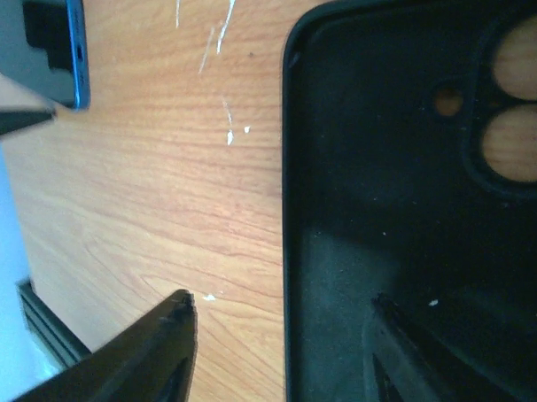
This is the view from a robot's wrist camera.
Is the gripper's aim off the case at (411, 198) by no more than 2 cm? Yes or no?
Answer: No
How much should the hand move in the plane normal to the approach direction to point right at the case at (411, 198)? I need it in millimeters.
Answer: To center the case at (411, 198) on the tool axis, the gripper moves 34 mm to the right and 28 mm up.
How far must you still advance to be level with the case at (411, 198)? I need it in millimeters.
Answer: 10 mm.
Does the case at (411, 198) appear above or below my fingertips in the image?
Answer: In the image, the case at (411, 198) is above the fingertips.
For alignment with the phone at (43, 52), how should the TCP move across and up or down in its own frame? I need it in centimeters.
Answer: The gripper should go 15.3 cm to the left and 4.8 cm up.
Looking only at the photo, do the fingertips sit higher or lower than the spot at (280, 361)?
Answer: In the photo, the fingertips appear higher than the spot at (280, 361).
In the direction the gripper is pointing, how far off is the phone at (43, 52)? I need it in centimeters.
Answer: Estimated 16.1 cm.
